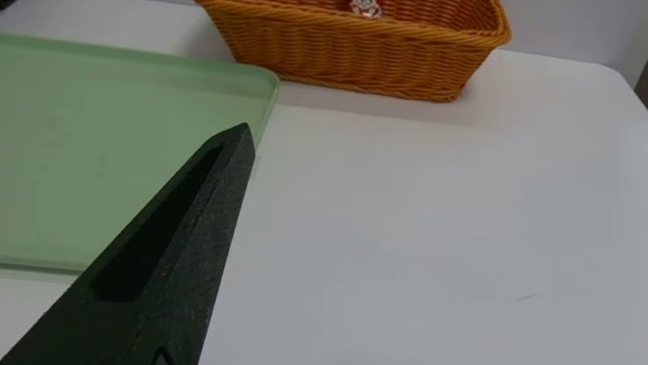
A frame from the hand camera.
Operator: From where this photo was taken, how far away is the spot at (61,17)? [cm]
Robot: I'd estimate 61.0 cm.
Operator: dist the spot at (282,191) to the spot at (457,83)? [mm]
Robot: Close to 211 mm.
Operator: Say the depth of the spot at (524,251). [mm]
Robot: Depth: 363 mm.
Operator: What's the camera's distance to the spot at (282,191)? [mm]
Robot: Looks like 402 mm.
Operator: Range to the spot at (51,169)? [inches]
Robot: The spot at (51,169) sits about 15.9 in away.
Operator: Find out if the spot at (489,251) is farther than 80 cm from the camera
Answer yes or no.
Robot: no
